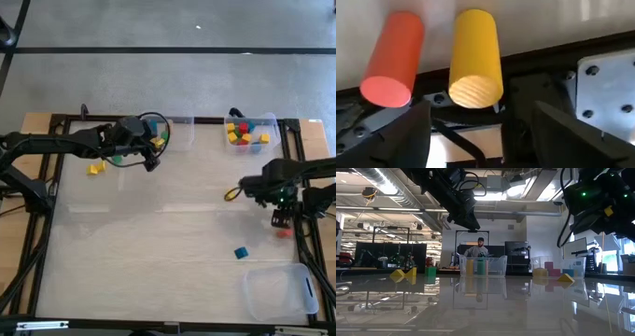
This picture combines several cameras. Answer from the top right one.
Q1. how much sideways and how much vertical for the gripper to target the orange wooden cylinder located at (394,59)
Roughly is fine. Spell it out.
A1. left by forty-six millimetres, up by twelve millimetres

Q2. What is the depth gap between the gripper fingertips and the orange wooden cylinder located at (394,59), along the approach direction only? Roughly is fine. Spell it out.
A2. forty-one millimetres

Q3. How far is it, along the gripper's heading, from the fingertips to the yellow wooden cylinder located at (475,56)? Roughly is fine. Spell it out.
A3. thirty-six millimetres

